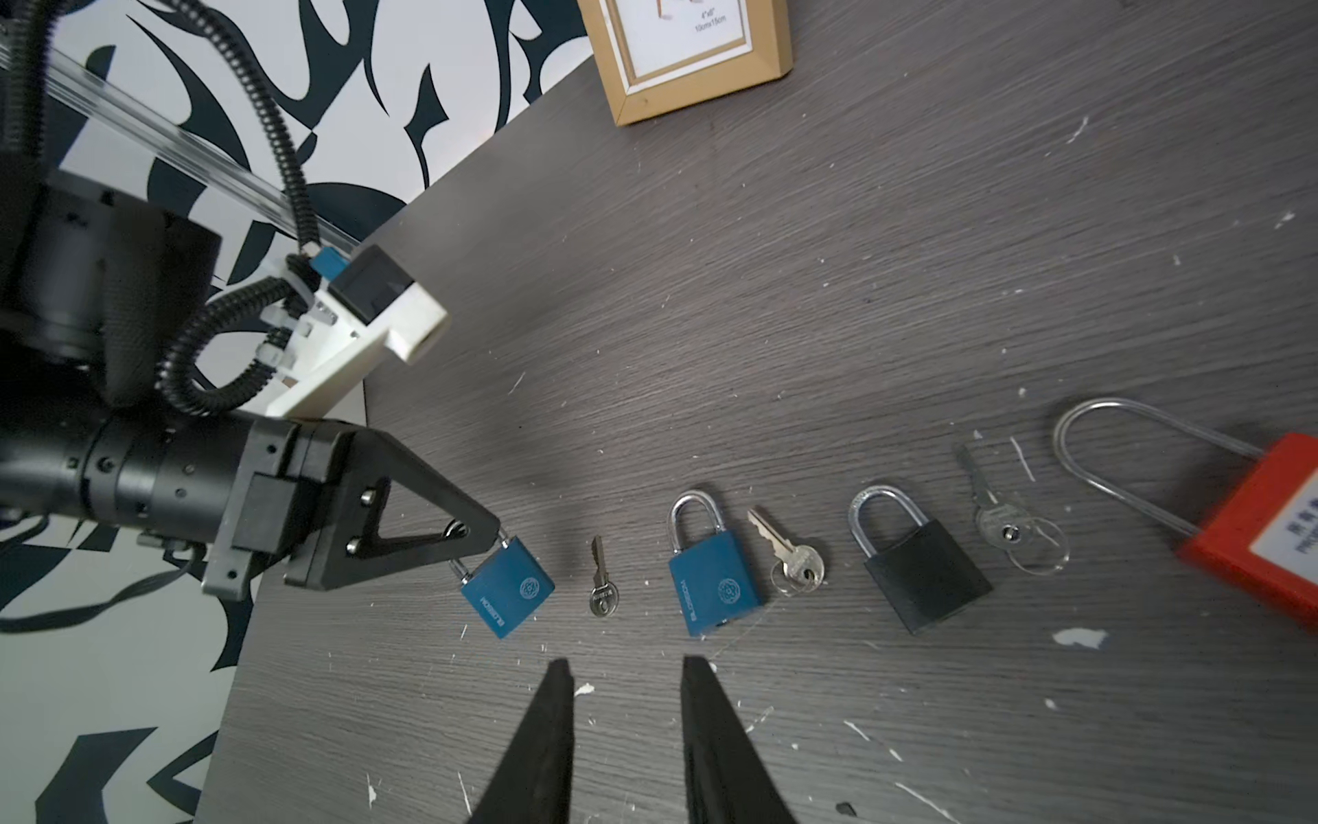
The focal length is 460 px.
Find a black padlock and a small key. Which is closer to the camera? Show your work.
Black padlock: pixel (924, 574), depth ≈ 16.9 cm
Small key: pixel (603, 589), depth ≈ 26.2 cm
Comparison: 16.9 < 26.2
Closer to the camera: black padlock
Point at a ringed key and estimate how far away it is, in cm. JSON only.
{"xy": [791, 564], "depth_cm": 20.5}
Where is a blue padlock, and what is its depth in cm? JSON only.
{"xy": [509, 586], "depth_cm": 24.3}
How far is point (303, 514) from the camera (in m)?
0.194
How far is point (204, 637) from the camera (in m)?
0.561
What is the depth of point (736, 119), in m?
0.315
